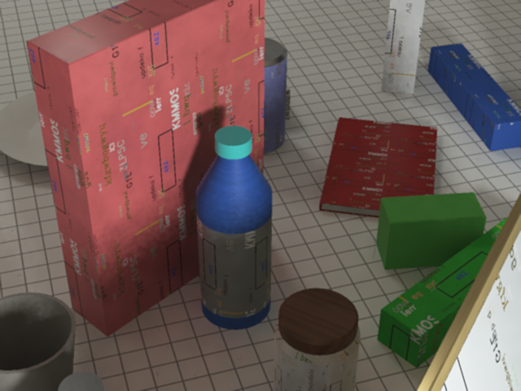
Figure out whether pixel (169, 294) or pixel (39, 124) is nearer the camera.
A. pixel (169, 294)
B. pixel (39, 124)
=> A
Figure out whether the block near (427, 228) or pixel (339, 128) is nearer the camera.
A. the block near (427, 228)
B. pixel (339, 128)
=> A
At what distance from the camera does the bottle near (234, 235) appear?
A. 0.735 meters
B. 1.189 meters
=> A
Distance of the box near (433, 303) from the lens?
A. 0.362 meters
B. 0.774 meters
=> B
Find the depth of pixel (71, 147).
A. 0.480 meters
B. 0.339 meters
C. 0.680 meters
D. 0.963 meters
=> C
